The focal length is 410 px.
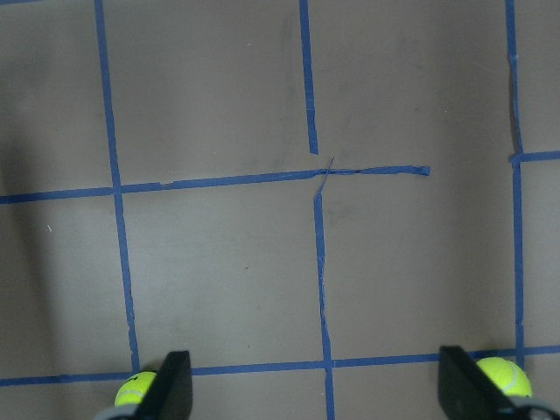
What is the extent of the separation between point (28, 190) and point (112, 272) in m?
0.145

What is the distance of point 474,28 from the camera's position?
0.469m

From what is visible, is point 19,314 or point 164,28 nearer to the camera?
point 164,28

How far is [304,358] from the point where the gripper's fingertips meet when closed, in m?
0.374

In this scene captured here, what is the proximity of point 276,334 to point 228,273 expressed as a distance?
0.320ft

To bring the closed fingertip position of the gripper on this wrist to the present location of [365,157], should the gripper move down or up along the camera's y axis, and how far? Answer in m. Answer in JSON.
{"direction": "up", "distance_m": 0.123}

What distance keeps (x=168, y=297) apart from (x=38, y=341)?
7.10 inches

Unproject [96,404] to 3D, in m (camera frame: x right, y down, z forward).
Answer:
(-0.239, 0.251, 0.525)

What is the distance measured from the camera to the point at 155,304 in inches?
20.11

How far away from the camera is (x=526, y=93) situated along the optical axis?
0.474 meters

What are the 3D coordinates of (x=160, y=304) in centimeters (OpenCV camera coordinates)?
(-15.1, 11.7, 51.1)

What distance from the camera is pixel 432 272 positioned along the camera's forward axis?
49.7 centimetres

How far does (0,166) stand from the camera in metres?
0.500

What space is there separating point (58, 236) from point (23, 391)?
213 millimetres

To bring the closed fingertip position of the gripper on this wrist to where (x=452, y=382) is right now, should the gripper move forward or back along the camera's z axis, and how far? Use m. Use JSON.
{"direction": "back", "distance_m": 0.027}

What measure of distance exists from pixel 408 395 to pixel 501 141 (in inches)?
13.12

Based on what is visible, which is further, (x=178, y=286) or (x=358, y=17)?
(x=178, y=286)

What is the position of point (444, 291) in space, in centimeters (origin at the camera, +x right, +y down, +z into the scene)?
(20.0, 9.9, 49.9)

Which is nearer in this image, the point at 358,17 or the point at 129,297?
the point at 358,17

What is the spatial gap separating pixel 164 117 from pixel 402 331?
15.43 inches

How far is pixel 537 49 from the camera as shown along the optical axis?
0.469 metres

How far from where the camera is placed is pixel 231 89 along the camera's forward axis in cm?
48.4

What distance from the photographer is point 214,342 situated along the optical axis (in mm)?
513

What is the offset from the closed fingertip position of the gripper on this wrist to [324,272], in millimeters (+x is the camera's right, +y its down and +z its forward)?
(41, 17, 341)

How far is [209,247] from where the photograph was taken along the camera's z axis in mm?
502
